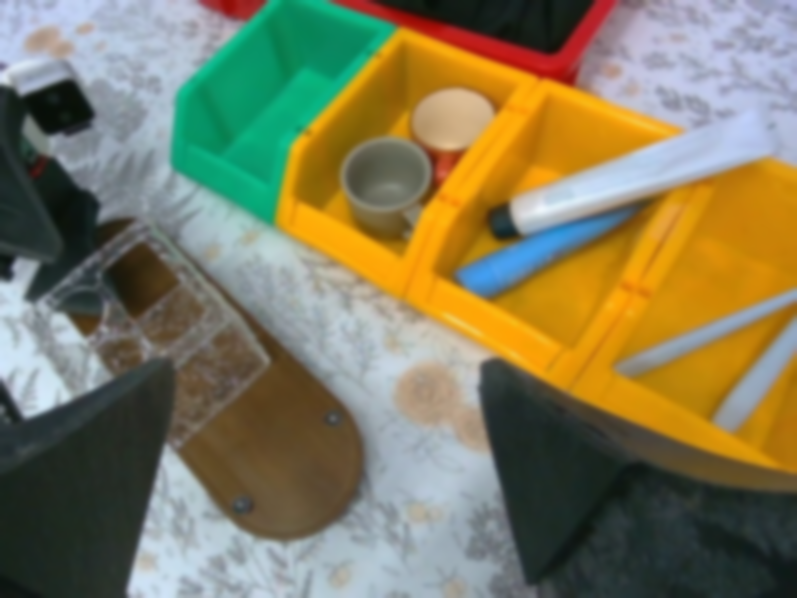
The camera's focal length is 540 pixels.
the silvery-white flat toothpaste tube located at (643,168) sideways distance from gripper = 0.195 metres to the right
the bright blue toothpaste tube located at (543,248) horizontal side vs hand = right
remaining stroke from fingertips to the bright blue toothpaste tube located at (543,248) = 0.184 metres
